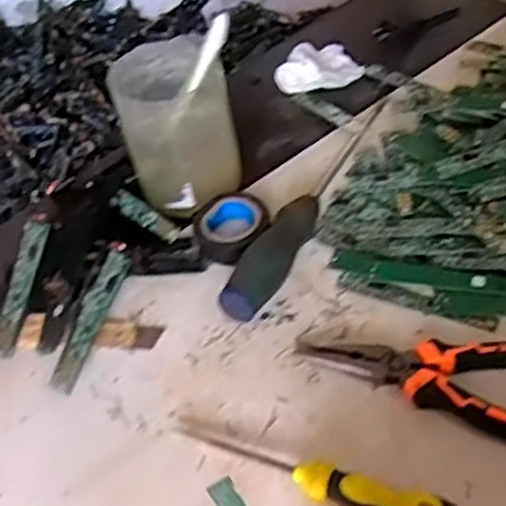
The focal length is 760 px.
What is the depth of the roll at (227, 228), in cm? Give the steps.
Endpoints: (255, 197), (203, 256)
Physical size ≈ 5.3 cm
Size in the image = sqrt((255 - 203)^2 + (256 - 197)^2) = 79 px
Distance from the camera = focal length * physical size / size in the image = 760 * 5.3 / 79 = 51.0 cm
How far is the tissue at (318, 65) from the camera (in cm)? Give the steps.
Endpoints: (273, 80), (364, 67)
Physical size ≈ 7.9 cm
Size in the image = sqrt((364 - 273)^2 + (80 - 67)^2) = 92 px
Distance from the camera = focal length * physical size / size in the image = 760 * 7.9 / 92 = 65.3 cm
